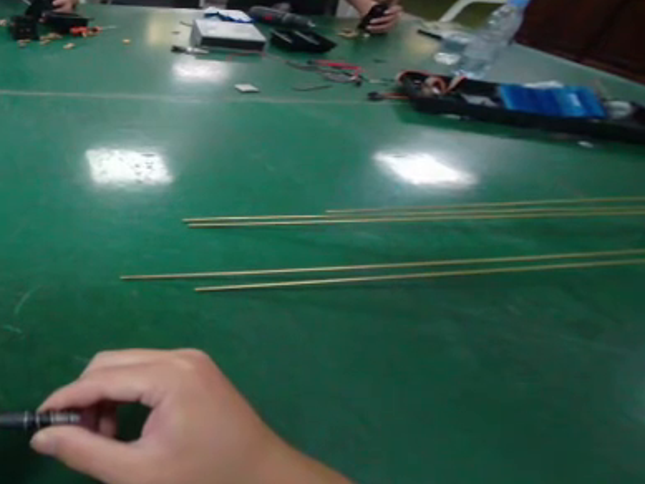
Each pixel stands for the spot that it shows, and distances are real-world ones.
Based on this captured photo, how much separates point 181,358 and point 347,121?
694mm

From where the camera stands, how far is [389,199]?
2.312 ft

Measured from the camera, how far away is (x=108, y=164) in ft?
1.91

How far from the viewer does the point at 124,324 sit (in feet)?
1.36

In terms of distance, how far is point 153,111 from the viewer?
750 millimetres

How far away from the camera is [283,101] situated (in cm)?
90.5

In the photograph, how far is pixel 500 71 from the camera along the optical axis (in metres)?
1.28

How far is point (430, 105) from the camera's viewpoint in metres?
1.02

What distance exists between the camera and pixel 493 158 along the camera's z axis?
2.906ft

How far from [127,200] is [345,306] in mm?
240

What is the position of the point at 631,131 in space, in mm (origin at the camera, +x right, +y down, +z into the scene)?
(481, -261, 1088)

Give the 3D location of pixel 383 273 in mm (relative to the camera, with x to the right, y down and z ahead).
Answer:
(49, 34, 569)

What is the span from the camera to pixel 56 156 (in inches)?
22.27

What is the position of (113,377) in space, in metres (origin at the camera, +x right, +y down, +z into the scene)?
(-0.106, 0.096, 0.283)
